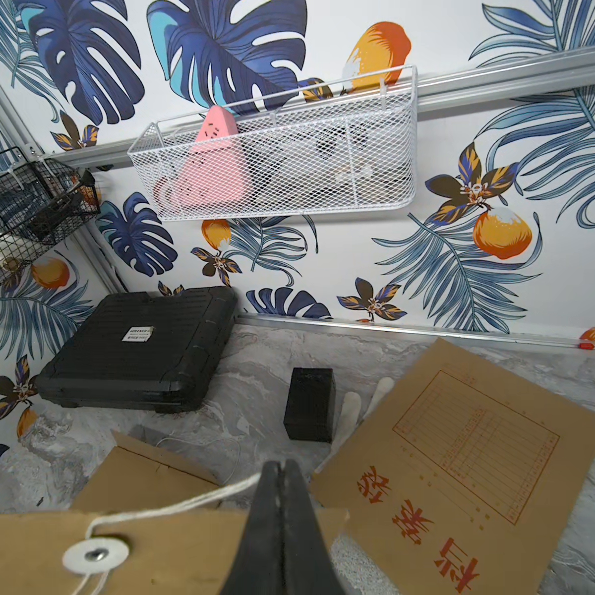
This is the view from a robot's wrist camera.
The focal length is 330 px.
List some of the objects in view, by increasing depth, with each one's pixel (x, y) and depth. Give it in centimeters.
- white wire basket: [346, 145]; 37.3 cm
- pink plastic object: [214, 172]; 44.8 cm
- small black box: [310, 415]; 51.5 cm
- black plastic tool case: [135, 350]; 67.3 cm

